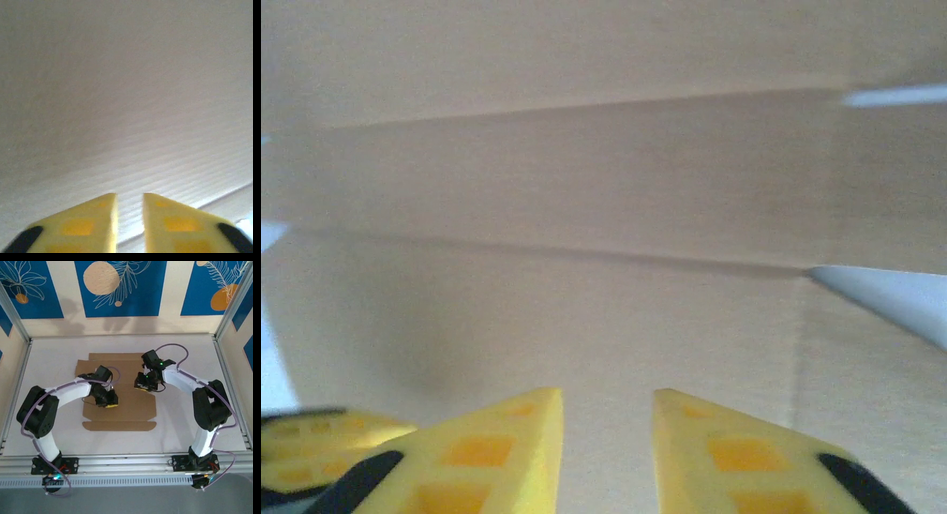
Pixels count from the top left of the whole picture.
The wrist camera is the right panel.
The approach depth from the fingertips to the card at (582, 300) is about 7.4 centimetres.
